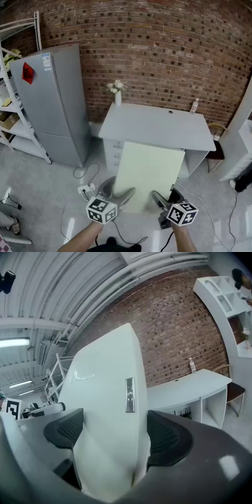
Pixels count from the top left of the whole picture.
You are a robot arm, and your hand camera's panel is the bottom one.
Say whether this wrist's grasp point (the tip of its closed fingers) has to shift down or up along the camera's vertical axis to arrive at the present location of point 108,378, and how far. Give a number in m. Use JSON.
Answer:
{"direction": "up", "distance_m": 0.050}

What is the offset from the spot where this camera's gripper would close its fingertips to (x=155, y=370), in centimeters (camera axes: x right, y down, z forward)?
(49.8, -16.4, 107.9)

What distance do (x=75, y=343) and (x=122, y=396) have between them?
2428 millimetres

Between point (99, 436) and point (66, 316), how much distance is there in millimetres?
2406

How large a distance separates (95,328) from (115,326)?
53.6cm

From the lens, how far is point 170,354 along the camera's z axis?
1.043 metres

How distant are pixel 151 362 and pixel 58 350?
2664 mm

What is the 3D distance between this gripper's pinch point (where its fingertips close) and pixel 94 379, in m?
0.055

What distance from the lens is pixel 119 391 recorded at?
0.289 ft

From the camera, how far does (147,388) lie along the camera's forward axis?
1283 mm

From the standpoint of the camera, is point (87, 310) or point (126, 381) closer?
point (126, 381)

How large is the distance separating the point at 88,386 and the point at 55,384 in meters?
2.945

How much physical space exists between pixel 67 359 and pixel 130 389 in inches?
75.06

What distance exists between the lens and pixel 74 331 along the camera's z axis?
1.328 m

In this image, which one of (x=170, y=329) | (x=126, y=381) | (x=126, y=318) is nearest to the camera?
(x=126, y=381)

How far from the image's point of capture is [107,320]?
4.099 ft

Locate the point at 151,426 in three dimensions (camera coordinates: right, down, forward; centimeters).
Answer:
(3.0, 5.5, 7.6)

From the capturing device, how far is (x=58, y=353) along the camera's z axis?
6.085 ft

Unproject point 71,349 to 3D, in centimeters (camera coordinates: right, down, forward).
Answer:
(-171.3, -92.3, 187.6)

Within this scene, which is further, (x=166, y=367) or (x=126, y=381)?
(x=166, y=367)

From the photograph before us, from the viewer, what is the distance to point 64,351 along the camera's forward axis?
1849mm

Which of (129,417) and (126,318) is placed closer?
(129,417)

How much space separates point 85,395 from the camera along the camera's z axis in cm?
10.5

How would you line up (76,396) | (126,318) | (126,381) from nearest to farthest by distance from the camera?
1. (126,381)
2. (76,396)
3. (126,318)

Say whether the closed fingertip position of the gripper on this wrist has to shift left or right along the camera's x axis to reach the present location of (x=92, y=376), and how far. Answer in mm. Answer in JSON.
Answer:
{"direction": "left", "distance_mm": 31}

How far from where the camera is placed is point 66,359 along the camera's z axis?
52.84 inches

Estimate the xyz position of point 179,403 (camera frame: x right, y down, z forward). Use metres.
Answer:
(0.493, 0.234, 0.605)
